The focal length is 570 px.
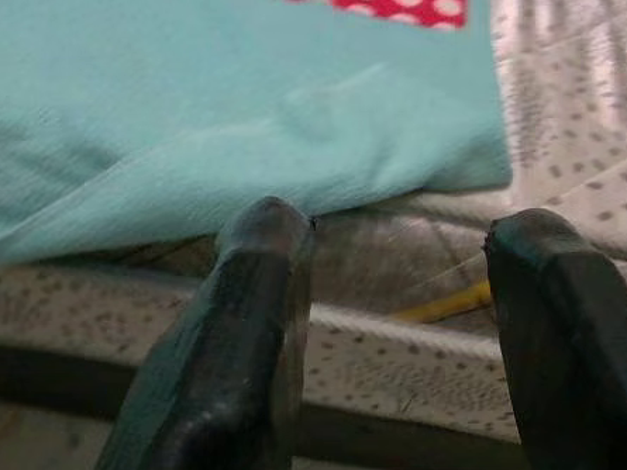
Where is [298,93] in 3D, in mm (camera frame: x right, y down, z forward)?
(-8, -73, 293)

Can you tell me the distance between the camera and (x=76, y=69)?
0.289 meters

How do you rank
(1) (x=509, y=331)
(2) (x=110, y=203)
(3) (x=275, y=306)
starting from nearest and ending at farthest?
(3) (x=275, y=306), (1) (x=509, y=331), (2) (x=110, y=203)

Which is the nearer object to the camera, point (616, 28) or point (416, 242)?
point (416, 242)

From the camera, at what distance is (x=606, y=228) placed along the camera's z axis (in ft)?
0.900

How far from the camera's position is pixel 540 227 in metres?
0.087

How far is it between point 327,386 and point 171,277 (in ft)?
0.458

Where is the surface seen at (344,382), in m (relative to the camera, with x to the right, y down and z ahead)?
(0.020, 0.093, 0.365)

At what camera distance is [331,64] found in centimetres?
31.5

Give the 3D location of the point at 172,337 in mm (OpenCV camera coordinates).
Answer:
(-16, 12, 67)

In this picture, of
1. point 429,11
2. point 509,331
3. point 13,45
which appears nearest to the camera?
point 509,331

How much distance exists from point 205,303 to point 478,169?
0.767ft

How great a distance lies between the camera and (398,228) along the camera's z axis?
0.268 metres

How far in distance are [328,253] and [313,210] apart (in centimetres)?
3.0

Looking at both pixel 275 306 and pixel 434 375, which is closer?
pixel 275 306

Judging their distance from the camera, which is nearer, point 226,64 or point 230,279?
point 230,279

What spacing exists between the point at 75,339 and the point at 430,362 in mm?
240

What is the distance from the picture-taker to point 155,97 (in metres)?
0.281

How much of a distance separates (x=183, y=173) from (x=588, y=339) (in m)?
0.215

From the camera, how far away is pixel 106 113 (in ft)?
0.892

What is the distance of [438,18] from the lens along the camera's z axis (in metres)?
0.356

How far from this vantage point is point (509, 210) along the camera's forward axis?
0.896 feet

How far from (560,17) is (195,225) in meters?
0.296
